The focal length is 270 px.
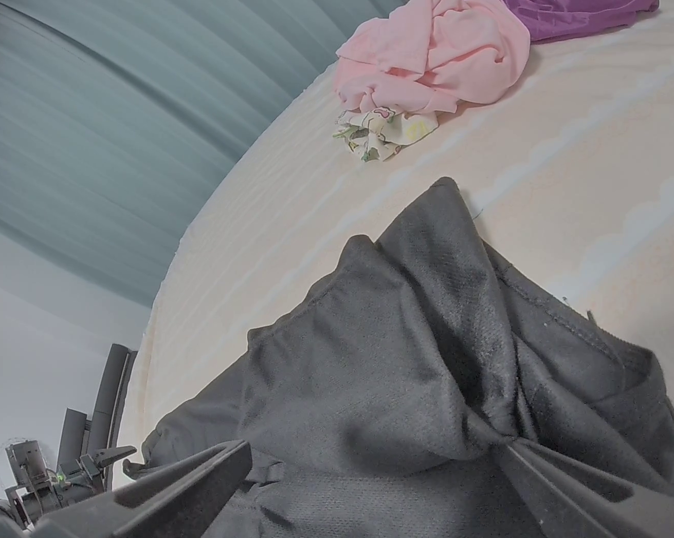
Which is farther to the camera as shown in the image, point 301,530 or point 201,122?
point 201,122

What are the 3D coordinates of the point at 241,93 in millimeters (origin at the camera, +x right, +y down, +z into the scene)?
(-513, -942, 1281)

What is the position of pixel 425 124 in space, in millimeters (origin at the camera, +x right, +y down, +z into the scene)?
(77, -133, 222)

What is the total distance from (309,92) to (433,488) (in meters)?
1.114

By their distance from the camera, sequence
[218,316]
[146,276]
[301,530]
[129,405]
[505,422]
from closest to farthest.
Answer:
[505,422], [301,530], [218,316], [129,405], [146,276]

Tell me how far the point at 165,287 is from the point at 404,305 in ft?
3.929

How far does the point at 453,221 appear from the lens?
5.50 inches

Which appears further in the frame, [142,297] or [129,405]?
[142,297]

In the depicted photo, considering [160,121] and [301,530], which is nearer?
[301,530]

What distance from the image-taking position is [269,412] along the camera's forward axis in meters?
0.163

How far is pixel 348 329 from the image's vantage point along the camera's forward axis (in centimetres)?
15.5

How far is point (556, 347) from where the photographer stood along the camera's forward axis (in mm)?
85

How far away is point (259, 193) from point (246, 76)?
1139 millimetres

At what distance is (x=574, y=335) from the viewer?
82mm

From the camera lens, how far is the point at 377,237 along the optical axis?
0.659ft

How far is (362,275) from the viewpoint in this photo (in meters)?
0.164

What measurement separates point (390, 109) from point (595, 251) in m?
0.201

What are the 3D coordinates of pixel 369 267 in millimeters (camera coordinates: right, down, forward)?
(20, -1, 162)

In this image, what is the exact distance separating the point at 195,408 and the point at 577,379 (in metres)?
0.360

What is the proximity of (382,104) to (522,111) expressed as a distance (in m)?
0.117

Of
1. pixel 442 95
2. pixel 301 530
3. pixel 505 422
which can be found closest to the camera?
pixel 505 422

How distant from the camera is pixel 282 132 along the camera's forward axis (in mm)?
767

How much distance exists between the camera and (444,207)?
147mm
